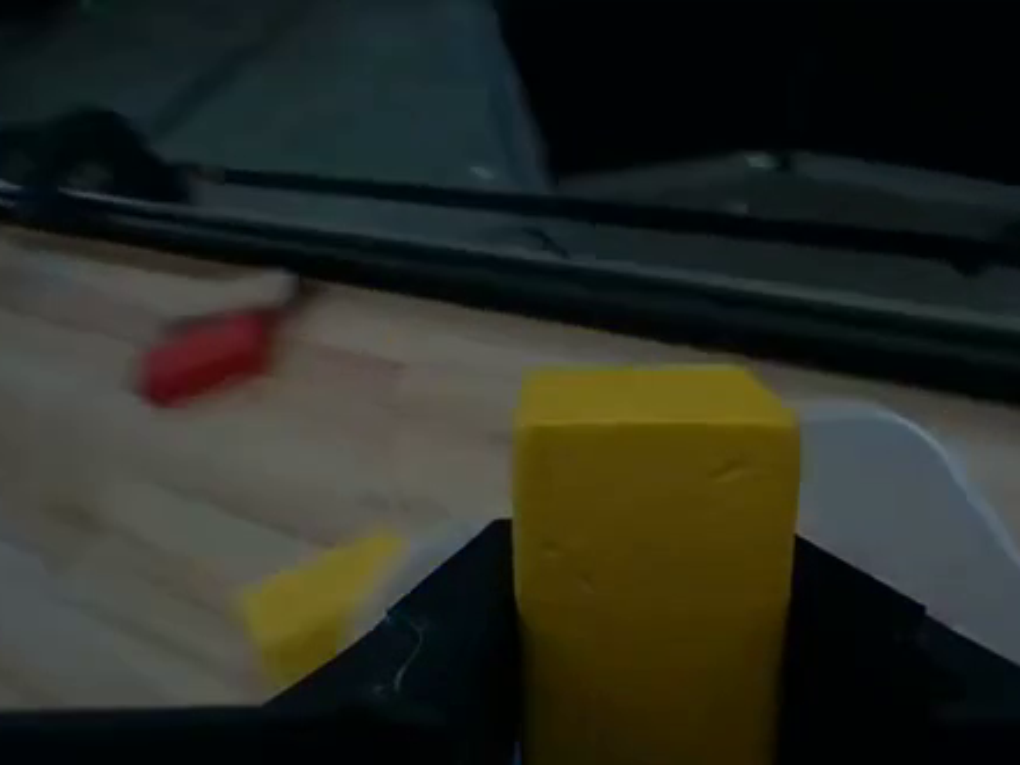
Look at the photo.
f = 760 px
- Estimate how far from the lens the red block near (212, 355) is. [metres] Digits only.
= 0.359
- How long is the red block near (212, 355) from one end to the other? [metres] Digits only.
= 0.067
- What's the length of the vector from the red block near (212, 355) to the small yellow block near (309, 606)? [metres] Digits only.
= 0.163
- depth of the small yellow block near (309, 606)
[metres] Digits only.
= 0.255
